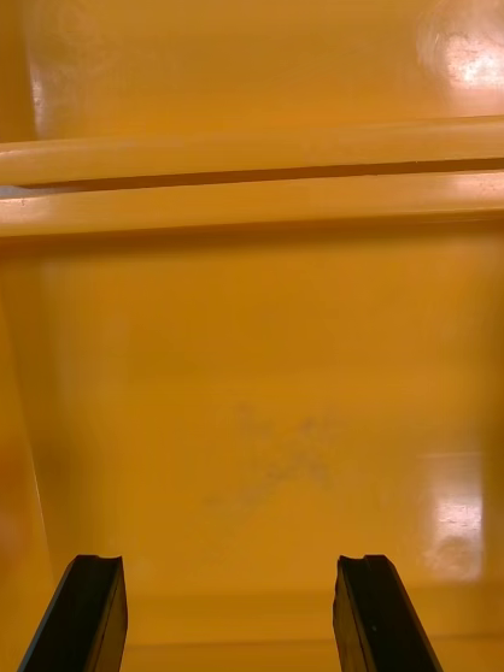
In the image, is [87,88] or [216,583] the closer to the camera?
[87,88]

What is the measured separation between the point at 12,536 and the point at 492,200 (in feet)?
0.934

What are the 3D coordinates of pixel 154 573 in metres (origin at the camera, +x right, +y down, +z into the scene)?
(-0.061, 0.150, 0.294)

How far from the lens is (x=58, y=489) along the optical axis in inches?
10.96

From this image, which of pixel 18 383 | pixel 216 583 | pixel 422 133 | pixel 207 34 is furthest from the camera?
pixel 216 583

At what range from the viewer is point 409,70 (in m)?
0.232

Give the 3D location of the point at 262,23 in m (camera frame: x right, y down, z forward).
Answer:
(0.005, -0.148, 0.224)

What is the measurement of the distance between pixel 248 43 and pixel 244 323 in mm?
136

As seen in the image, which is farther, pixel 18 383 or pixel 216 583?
pixel 216 583

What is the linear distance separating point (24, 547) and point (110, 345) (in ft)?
0.424

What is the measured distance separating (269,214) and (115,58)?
12.0 cm

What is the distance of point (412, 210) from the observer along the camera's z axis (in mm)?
185

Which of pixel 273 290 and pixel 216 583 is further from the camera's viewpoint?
pixel 216 583

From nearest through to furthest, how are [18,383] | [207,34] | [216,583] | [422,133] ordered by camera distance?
[422,133] < [207,34] < [18,383] < [216,583]

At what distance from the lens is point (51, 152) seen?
175 millimetres

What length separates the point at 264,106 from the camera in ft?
0.765

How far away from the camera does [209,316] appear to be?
257mm

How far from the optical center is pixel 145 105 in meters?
0.230

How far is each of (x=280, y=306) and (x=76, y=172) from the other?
12.3cm

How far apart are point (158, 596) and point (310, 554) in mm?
101

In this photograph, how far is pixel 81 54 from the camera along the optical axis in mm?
223

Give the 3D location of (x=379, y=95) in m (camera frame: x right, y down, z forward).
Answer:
(0.062, -0.117, 0.234)

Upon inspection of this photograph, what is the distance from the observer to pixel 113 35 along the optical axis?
222 millimetres
